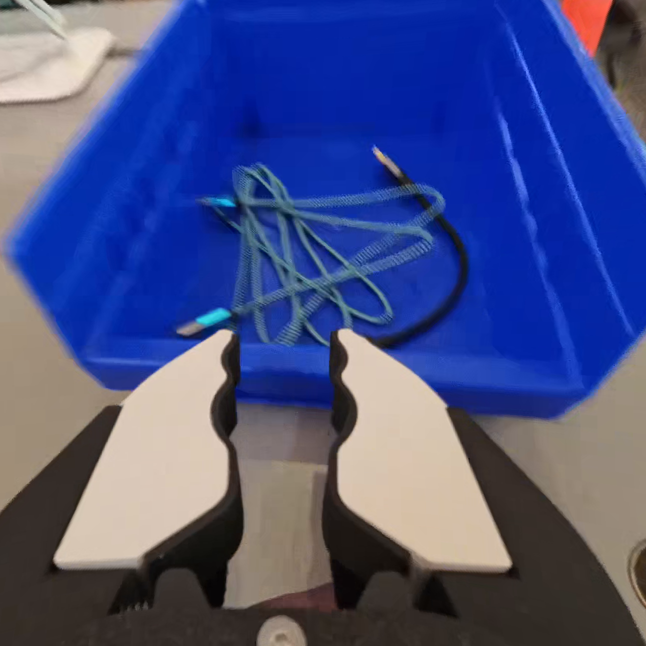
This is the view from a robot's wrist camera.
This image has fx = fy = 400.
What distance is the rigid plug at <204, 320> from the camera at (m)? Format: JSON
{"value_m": 0.224}
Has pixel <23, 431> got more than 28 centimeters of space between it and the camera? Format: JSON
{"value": false}
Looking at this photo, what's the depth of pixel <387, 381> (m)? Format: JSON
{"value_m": 0.102}
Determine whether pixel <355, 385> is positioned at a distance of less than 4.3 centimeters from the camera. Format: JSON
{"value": false}
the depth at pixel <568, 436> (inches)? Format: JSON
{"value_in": 7.7}
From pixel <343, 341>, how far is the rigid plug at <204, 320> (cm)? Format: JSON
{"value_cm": 12.9}
